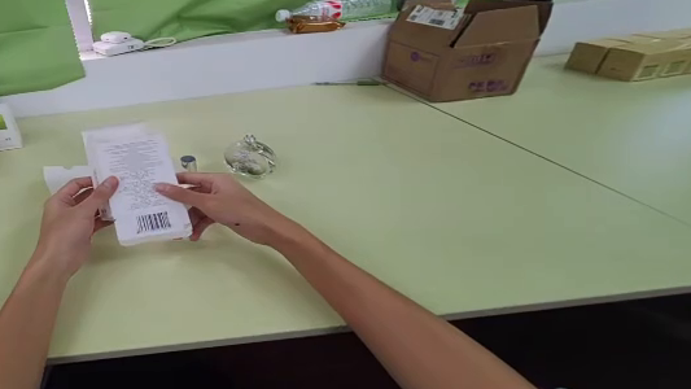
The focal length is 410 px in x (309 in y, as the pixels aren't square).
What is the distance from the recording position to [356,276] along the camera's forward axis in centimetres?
41.7

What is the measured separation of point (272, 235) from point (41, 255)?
219 millimetres

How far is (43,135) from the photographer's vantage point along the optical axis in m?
0.597

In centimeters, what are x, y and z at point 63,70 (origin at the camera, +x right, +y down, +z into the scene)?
(-45.9, -27.1, 59.1)

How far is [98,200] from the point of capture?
0.380 m

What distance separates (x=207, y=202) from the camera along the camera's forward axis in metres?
0.407

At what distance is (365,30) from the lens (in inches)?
32.87

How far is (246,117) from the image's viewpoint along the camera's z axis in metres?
0.769

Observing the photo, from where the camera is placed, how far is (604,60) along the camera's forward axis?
0.993 meters

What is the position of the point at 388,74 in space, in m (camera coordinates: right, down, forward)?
(0.096, -0.303, 0.900)

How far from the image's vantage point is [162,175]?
420 millimetres

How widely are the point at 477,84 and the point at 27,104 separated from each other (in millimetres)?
836

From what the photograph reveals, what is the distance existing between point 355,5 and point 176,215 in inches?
27.39

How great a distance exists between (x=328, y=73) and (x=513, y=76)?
0.911ft

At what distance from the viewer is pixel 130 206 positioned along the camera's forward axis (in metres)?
0.400

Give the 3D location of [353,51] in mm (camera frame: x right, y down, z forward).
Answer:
(38, -354, 844)
